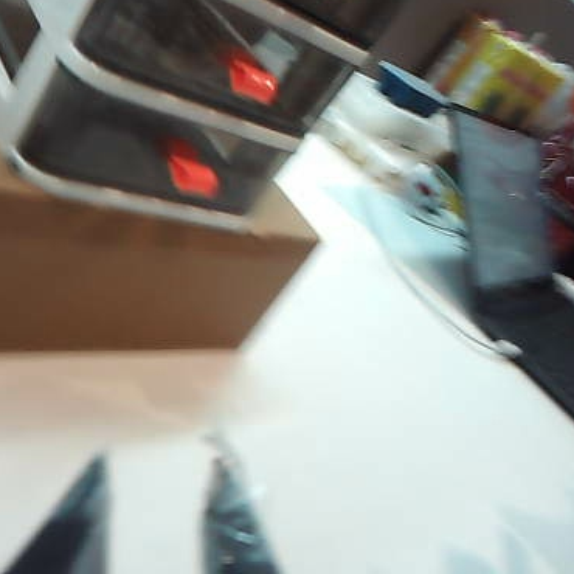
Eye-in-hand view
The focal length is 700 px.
find the forward offset of the box seen at [31, 247] from the fingertips along the tool axis
Answer in a sentence. In the pointing direction, the distance still to close between the jaws and the box seen at [31, 247] is 184 millimetres.
Relative to my gripper, is the box seen at [31, 247] on the left or the right? Answer in a sentence. In the photo, the box seen at [31, 247] is found to the left of the gripper.
